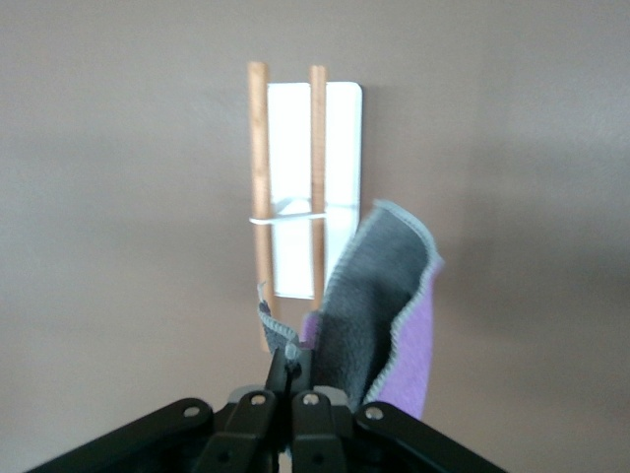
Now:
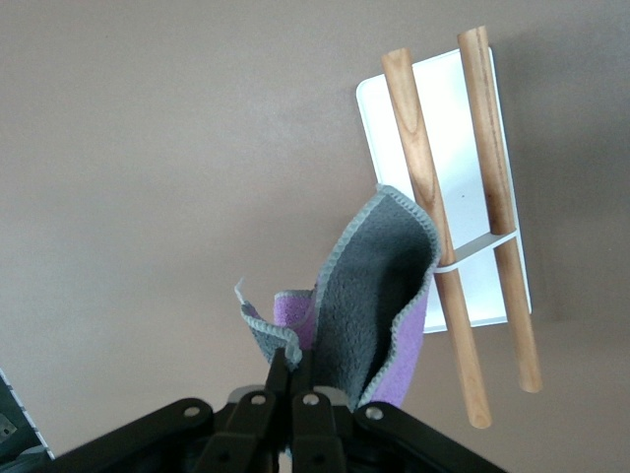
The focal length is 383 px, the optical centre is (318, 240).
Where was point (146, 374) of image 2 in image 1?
[41, 284]
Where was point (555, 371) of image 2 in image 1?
hidden
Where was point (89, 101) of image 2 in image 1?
[53, 34]
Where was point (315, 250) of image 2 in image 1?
[208, 209]
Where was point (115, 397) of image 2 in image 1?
[6, 300]
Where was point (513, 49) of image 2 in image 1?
[378, 95]
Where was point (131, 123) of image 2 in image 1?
[85, 64]
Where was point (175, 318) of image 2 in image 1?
[80, 239]
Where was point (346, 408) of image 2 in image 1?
on the gripper
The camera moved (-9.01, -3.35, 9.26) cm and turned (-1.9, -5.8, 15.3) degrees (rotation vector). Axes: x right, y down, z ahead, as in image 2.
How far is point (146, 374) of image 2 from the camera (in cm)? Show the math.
In image 1: (41, 284)
Lens distortion: small
With the camera's turn undone = (41, 284) rotated by (1.9, 5.8, -15.3) degrees = (115, 331)
Shift in y = 331 - 374 = -43 px
Pixels from centre = 331 - 240 = 91 px
Depth = (focal length * move down - pixels from centre * move ahead) / shift = (383 * (-3.35) - 91 * 9.26) / (-43) = (-1283.05 - 842.66) / (-43) = -2125.71 / (-43) = 49.4 cm
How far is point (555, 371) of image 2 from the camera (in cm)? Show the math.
In image 1: hidden, so can't triangulate
Estimated depth ~ 36.8 cm
